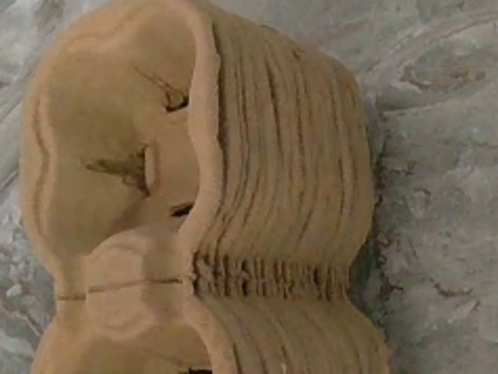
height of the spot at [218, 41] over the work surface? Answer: 13.4 cm
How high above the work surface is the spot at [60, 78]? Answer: 13.4 cm
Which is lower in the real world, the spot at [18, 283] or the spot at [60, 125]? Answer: the spot at [18, 283]
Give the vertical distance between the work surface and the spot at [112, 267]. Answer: 13.7 cm
